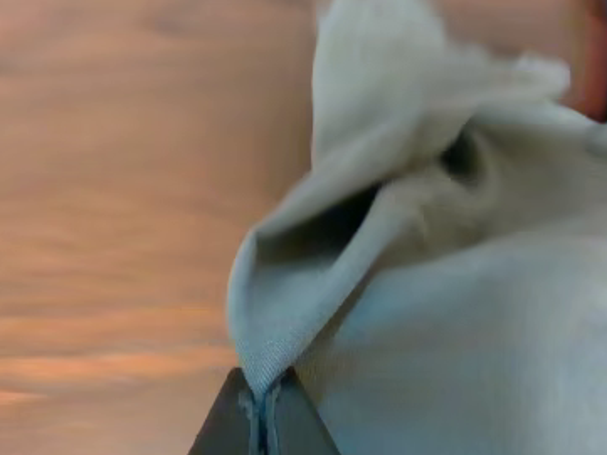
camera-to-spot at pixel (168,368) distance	0.318 metres
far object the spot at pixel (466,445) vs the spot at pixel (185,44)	the spot at pixel (185,44)
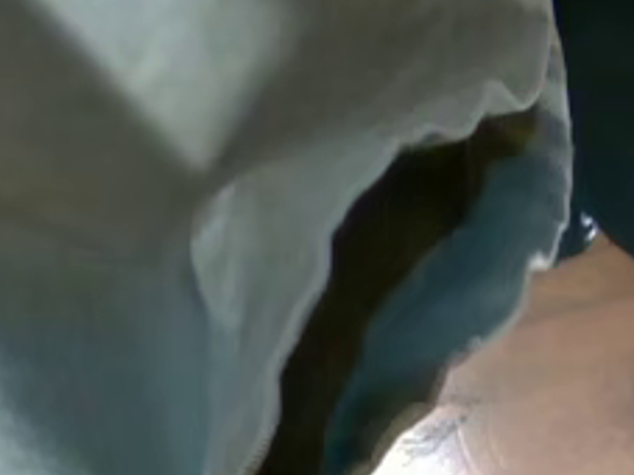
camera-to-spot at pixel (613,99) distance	0.205 metres
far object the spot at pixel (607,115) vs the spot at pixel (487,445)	the spot at pixel (487,445)
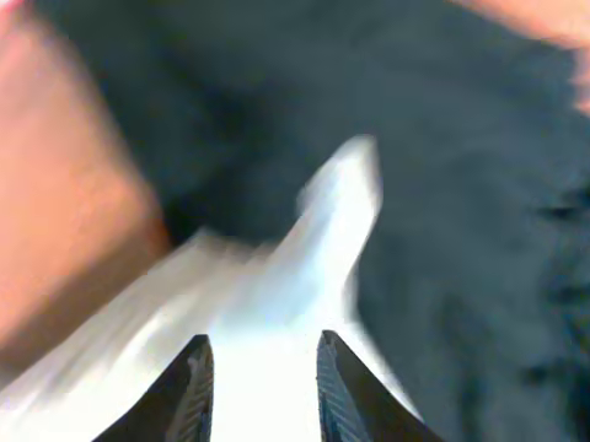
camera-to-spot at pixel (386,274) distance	0.275 metres
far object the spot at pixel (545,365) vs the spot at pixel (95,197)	the spot at pixel (95,197)
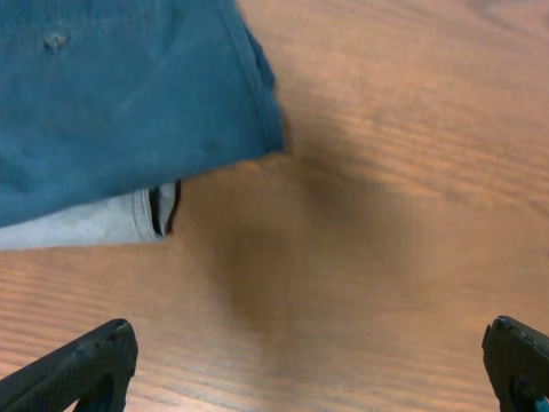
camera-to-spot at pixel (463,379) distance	0.259 metres
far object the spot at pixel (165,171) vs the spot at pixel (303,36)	the spot at pixel (303,36)
